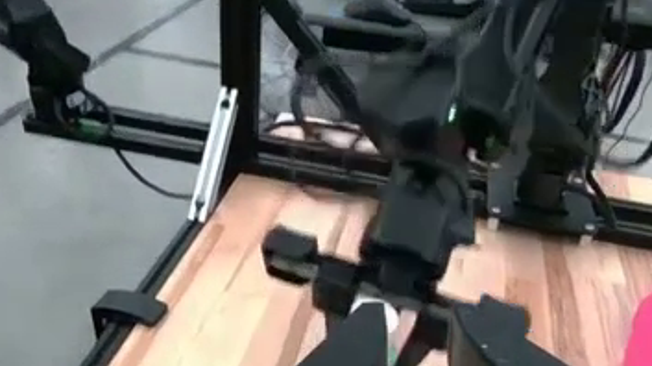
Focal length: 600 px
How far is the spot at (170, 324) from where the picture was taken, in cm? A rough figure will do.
53 cm.
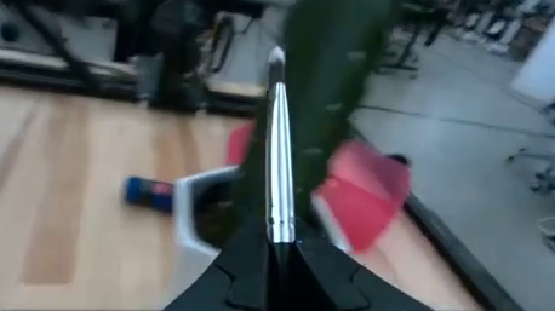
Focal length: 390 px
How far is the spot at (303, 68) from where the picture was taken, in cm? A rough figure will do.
24 cm.
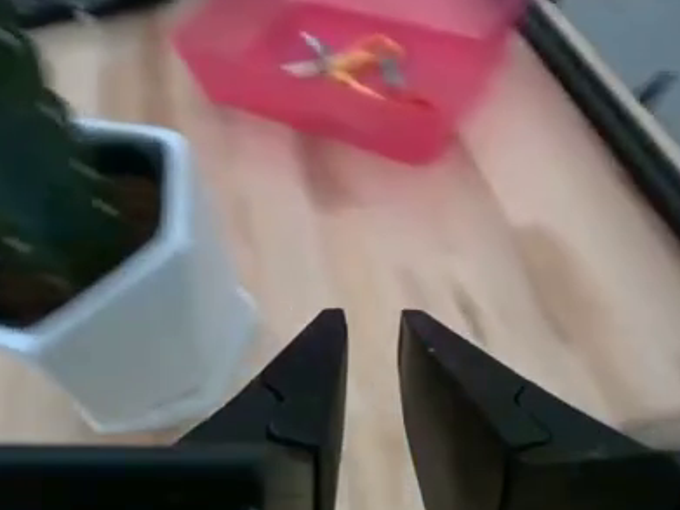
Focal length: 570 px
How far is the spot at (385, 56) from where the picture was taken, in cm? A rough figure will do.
52 cm.
